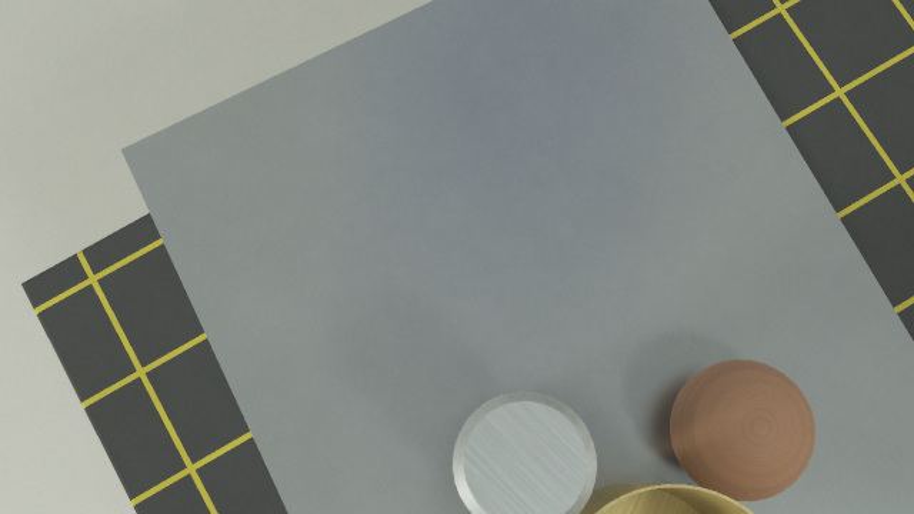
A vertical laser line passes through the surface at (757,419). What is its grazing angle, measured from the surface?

82°

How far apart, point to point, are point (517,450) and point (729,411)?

12.1 cm

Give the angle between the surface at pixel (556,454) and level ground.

0°

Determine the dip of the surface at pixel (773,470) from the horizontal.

38°

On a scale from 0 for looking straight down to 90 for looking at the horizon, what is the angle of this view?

11°

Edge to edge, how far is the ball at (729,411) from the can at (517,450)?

4.8 cm

